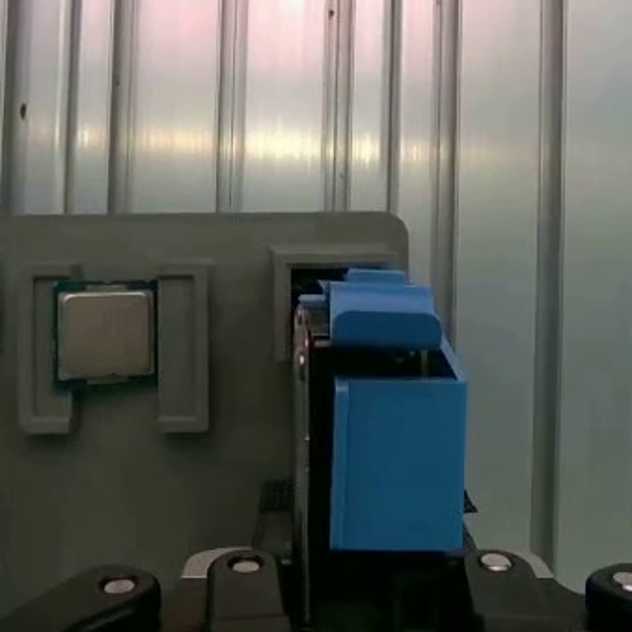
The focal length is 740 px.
* **the small square silver chip near <105, 321> real width:** 3 cm
